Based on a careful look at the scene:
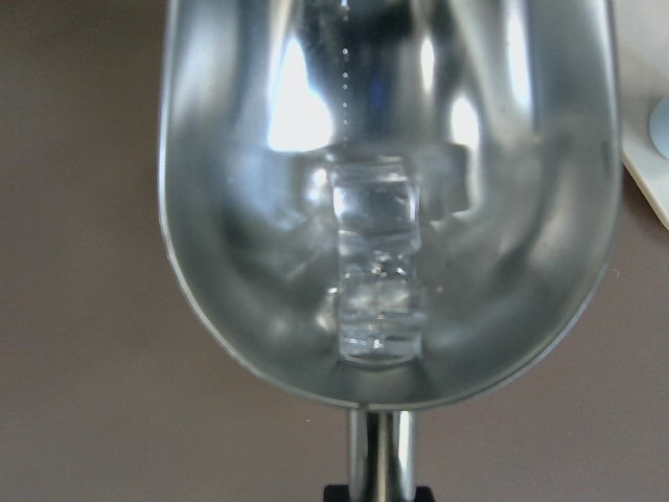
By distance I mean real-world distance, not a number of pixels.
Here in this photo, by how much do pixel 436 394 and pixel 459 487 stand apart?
226 millimetres

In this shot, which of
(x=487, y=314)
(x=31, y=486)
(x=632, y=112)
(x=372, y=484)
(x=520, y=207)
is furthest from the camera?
(x=632, y=112)

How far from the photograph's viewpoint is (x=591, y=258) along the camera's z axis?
21.4 cm

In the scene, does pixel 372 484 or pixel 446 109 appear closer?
pixel 372 484

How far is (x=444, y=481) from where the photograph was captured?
0.308 m

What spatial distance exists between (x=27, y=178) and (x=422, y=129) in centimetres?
32.3

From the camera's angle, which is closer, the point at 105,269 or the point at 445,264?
the point at 445,264

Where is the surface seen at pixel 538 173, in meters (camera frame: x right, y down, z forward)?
(0.078, -0.029, 0.186)

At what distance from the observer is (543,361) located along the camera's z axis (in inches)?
12.66

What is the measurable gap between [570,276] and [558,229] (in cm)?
1.9

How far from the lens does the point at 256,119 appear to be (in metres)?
0.153

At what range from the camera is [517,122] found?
0.574ft

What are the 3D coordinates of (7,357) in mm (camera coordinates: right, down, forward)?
(-225, 74, 330)

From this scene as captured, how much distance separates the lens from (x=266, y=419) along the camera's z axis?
1.043 ft

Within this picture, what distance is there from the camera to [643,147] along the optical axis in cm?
34.9

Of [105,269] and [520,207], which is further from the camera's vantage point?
[105,269]

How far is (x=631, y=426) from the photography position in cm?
31.3

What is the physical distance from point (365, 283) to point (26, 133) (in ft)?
1.122

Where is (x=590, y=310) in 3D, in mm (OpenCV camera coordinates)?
(172, 41, 328)

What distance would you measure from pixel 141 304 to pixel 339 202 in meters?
0.238

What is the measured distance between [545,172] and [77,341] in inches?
12.20

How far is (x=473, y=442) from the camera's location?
1.025 ft

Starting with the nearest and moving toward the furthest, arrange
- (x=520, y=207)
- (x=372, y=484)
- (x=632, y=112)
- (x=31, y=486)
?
(x=372, y=484)
(x=520, y=207)
(x=31, y=486)
(x=632, y=112)
